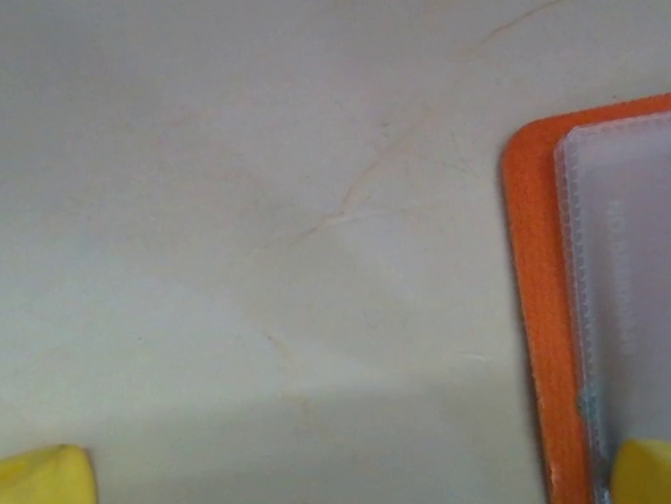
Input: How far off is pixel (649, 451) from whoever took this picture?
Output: 8.1 cm
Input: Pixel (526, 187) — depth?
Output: 9.3 cm
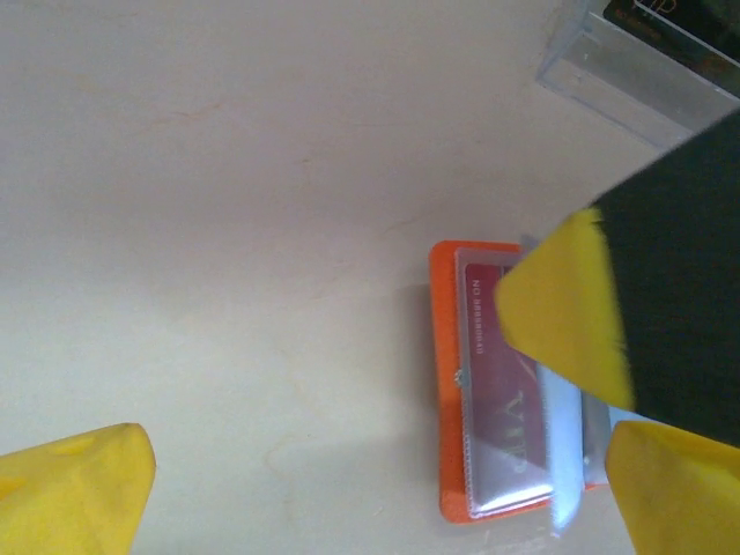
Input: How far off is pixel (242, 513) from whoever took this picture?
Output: 16.3 cm
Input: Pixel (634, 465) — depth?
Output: 8.5 cm
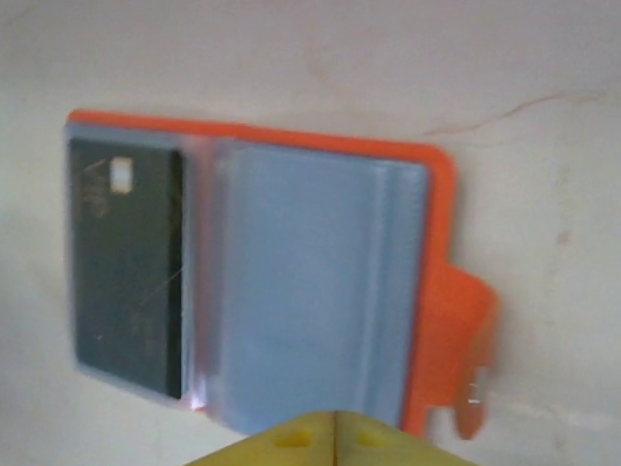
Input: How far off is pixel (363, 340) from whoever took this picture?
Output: 15.7 cm
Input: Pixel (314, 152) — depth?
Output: 15.7 cm
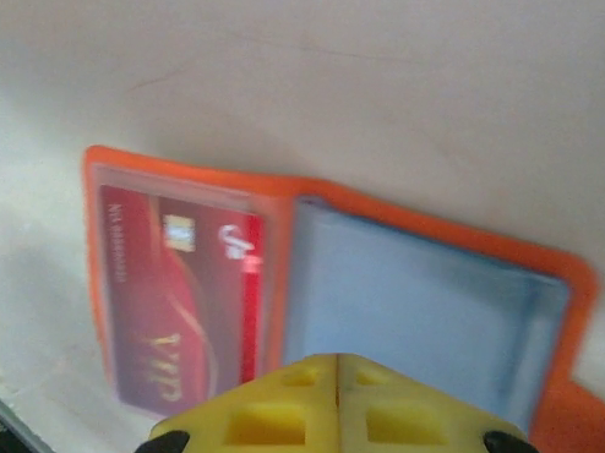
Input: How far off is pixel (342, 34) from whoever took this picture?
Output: 11.7 cm
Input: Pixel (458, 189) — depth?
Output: 11.1 cm
